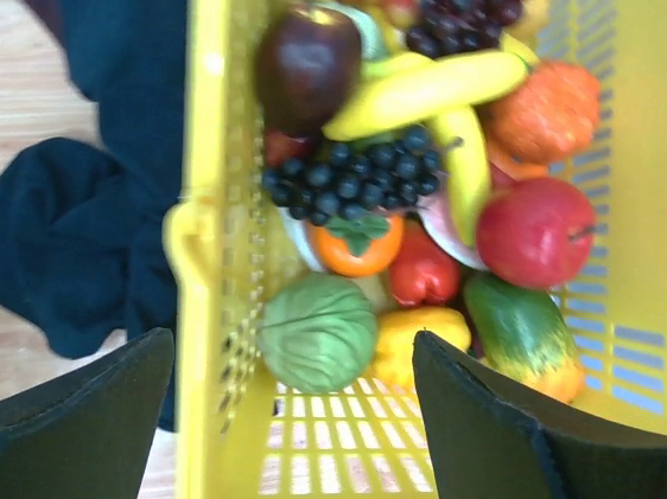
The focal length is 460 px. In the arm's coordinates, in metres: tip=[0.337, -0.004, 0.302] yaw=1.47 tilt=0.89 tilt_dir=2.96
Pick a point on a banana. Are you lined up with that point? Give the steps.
Banana: pixel (389, 103)
Spot straight below the gripper: (274, 310)
Gap right in the image ≈ 0.078 m
Gap up in the image ≈ 0.149 m
Image right, in the arm's axes = (cos(yaw), sin(yaw)) = (cos(1.47), sin(1.47)) = (0.101, 0.995)
Image up, in the arm's axes = (-sin(yaw), cos(yaw)) = (-0.995, 0.101)
Move = gap right · image right + gap up · image up = 0.078 · (0.101, 0.995) + 0.149 · (-0.995, 0.101) = (-0.140, 0.093) m
Goal = tip + move = (0.337, -0.004) + (-0.140, 0.093) = (0.197, 0.089) m
Length of the move = √((-0.140)² + 0.093²) = 0.168 m
Lined up (within 0.02 m)? 0.168 ≥ 0.02, so no
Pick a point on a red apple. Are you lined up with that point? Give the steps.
Red apple: pixel (534, 236)
Spot straight below the gripper: (274, 310)
Gap right in the image ≈ 0.170 m
Gap up in the image ≈ 0.053 m
Image right, in the arm's axes = (cos(yaw), sin(yaw)) = (cos(1.47), sin(1.47)) = (0.101, 0.995)
Image up, in the arm's axes = (-sin(yaw), cos(yaw)) = (-0.995, 0.101)
Move = gap right · image right + gap up · image up = 0.170 · (0.101, 0.995) + 0.053 · (-0.995, 0.101) = (-0.036, 0.175) m
Goal = tip + move = (0.337, -0.004) + (-0.036, 0.175) = (0.301, 0.171) m
Length of the move = √((-0.036)² + 0.175²) = 0.179 m
Lined up (within 0.02 m)? 0.179 ≥ 0.02, so no
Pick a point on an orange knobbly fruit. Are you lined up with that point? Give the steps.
Orange knobbly fruit: pixel (545, 121)
Spot straight below the gripper: (274, 310)
Gap right in the image ≈ 0.199 m
Gap up in the image ≈ 0.143 m
Image right, in the arm's axes = (cos(yaw), sin(yaw)) = (cos(1.47), sin(1.47)) = (0.101, 0.995)
Image up, in the arm's axes = (-sin(yaw), cos(yaw)) = (-0.995, 0.101)
Move = gap right · image right + gap up · image up = 0.199 · (0.101, 0.995) + 0.143 · (-0.995, 0.101) = (-0.122, 0.212) m
Goal = tip + move = (0.337, -0.004) + (-0.122, 0.212) = (0.215, 0.208) m
Length of the move = √((-0.122)² + 0.212²) = 0.245 m
Lined up (within 0.02 m)? 0.245 ≥ 0.02, so no
